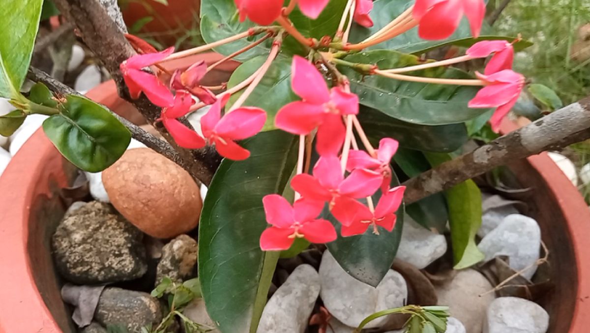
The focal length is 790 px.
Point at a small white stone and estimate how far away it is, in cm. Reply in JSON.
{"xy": [358, 294], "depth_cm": 48.9}
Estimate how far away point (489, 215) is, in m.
0.57
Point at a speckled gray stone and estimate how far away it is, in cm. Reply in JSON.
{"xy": [98, 246], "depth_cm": 50.5}
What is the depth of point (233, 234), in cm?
42.3
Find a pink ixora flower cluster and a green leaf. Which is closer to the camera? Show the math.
Pink ixora flower cluster: pixel (329, 169), depth ≈ 31.3 cm
Green leaf: pixel (412, 93), depth ≈ 40.7 cm
Compare the depths: 31.3 < 40.7
Closer: pink ixora flower cluster
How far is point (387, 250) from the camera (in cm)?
44.7
